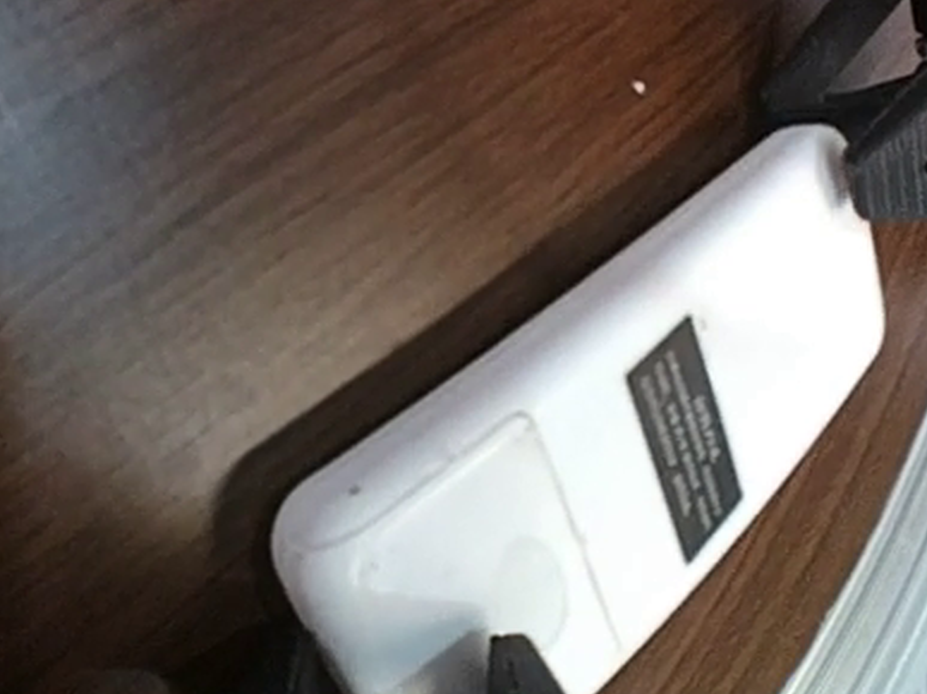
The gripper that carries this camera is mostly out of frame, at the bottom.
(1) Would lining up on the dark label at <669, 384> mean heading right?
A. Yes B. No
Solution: A. Yes
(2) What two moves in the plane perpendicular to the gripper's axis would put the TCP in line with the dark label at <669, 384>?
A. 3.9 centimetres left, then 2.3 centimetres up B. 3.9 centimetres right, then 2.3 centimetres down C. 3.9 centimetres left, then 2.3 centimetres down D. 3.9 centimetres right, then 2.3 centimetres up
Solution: D. 3.9 centimetres right, then 2.3 centimetres up
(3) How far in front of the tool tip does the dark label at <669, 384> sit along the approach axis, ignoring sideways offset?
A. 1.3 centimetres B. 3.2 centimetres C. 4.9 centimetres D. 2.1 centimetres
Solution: B. 3.2 centimetres
